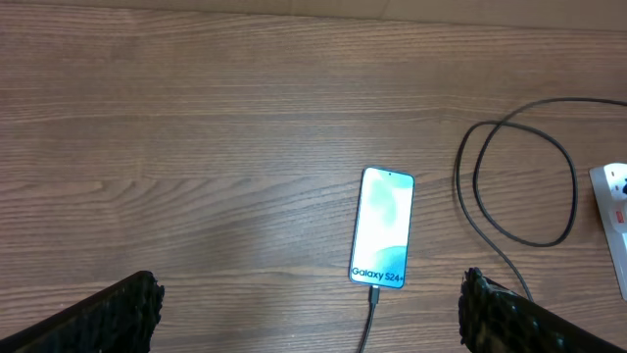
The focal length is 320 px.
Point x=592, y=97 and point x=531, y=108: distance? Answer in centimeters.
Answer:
about 12.7 cm
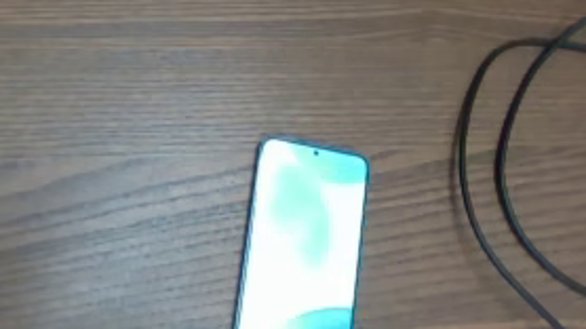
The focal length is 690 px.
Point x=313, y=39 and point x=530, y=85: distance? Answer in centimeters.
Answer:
about 16.6 cm
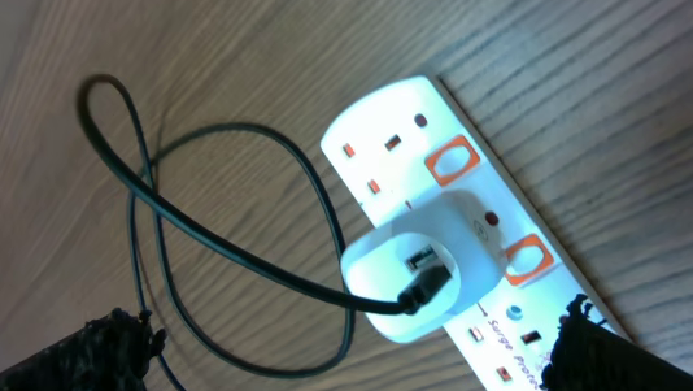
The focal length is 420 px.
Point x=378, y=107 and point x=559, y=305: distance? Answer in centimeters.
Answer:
about 12.0 cm
